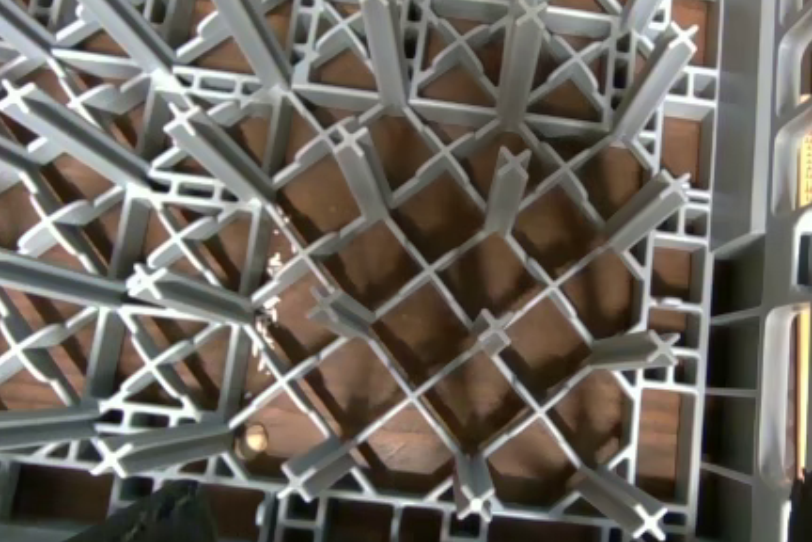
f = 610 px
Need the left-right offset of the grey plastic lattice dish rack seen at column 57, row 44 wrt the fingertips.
Looks like 19.3 centimeters left.

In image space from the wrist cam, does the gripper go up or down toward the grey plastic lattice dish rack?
Up, toward the grey plastic lattice dish rack.

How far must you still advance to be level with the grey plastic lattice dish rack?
Approx. 21.8 centimeters.

